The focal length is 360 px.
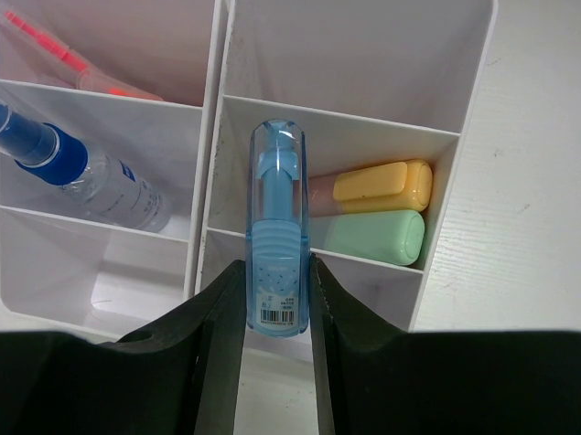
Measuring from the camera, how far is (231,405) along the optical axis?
0.099 meters

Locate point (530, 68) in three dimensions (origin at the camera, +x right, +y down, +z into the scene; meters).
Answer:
(0.177, -0.110, 0.264)

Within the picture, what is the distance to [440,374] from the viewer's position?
0.031m

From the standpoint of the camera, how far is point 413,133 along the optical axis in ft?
0.451

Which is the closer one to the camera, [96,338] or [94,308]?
[96,338]

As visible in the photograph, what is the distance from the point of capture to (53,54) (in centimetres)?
16.0

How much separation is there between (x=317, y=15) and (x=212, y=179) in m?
0.079

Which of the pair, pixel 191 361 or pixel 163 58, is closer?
pixel 191 361

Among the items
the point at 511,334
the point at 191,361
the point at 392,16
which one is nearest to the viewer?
the point at 511,334

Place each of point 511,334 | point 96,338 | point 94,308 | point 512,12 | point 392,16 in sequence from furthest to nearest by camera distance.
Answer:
point 512,12 → point 94,308 → point 96,338 → point 392,16 → point 511,334

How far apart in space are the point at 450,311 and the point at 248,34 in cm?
19.4

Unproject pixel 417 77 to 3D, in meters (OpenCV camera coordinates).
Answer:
(0.056, -0.062, 0.159)

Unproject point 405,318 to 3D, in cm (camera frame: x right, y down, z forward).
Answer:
(4.9, 4.3, 15.2)

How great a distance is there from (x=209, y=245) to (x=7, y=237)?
0.319 ft

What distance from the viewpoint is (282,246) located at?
134 mm

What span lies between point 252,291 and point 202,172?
5.2 centimetres

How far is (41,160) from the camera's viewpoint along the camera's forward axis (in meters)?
0.143

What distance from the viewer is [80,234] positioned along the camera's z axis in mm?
215

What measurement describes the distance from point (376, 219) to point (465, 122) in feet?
0.168

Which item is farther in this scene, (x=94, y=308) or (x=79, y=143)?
(x=94, y=308)

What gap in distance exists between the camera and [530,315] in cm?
22.0

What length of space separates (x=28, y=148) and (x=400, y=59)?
15.3 centimetres

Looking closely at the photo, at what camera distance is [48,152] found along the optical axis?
14.3cm
